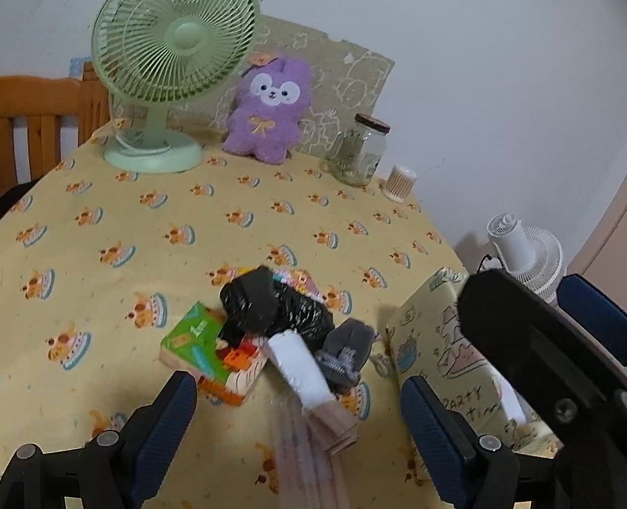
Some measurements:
- Is the desk fan at (176, 49) more in the foreground than the purple plush at (268, 110)?
[A] No
[B] Yes
- B
- Is the fabric bin at (441, 344) more in the foreground than the jar at (357, 150)?
[A] Yes
[B] No
- A
- Is the white roll at (299, 367) more in the foreground than the surface at (362, 168)?
[A] No
[B] Yes
- B
- Is the black bag at (275, 311) more in the foreground than the surface at (458, 475)?
[A] Yes
[B] No
- B
- Is the grey sock at (347, 349) more in the foreground than the surface at (448, 61)?
[A] Yes
[B] No
- A
- Is the worktop at (38, 262) more in the foreground than the surface at (431, 225)?
[A] No
[B] Yes
- B
- the depth at the surface at (174, 297)?
[A] 38.3 centimetres
[B] 25.6 centimetres
- B
- What is the distance between the camera and the surface at (77, 198)?
[A] 68.4 centimetres
[B] 31.1 centimetres
[C] 330.6 centimetres
[D] 150.4 centimetres
- B
